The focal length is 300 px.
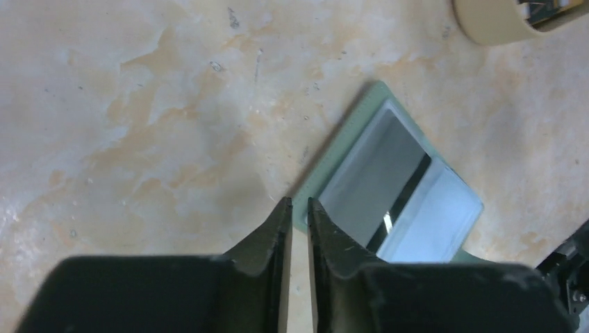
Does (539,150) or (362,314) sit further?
(539,150)

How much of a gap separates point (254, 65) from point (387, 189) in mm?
116

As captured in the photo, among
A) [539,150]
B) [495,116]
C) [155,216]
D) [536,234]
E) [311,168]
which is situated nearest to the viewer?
[155,216]

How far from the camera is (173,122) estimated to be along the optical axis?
0.15 m

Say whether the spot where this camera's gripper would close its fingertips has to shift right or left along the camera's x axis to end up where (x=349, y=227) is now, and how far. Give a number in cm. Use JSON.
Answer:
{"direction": "right", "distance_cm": 3.2}

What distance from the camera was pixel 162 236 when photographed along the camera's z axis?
15.2 centimetres

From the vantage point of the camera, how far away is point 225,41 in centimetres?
15.1

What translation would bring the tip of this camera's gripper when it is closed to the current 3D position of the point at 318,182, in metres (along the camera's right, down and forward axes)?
(0.011, -0.010, 0.033)

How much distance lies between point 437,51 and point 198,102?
0.557 feet

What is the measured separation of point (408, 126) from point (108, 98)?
0.17m

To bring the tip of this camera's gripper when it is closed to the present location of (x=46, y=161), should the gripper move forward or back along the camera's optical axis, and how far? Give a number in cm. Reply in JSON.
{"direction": "back", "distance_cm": 2.2}

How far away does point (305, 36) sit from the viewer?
169 millimetres

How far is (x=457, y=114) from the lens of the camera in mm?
232

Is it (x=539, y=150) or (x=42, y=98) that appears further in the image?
(x=539, y=150)

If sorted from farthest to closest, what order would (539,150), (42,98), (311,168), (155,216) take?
(539,150), (311,168), (155,216), (42,98)

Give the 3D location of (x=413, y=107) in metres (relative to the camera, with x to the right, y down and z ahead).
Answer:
(0.081, -0.042, 0.212)

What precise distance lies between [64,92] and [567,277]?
19.02 inches

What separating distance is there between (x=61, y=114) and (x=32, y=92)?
1.2 centimetres

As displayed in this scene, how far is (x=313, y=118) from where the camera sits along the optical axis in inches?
7.04

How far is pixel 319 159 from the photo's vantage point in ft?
0.60

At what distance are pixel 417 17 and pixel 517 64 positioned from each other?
12.2 cm

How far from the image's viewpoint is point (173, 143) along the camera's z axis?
148mm

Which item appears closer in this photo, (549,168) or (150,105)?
(150,105)

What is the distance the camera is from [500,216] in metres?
0.28

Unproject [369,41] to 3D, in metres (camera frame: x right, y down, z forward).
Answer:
(0.044, -0.078, 0.188)

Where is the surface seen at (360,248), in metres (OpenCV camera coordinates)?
(0.017, 0.023, 0.085)

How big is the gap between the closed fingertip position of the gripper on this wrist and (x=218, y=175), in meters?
0.05
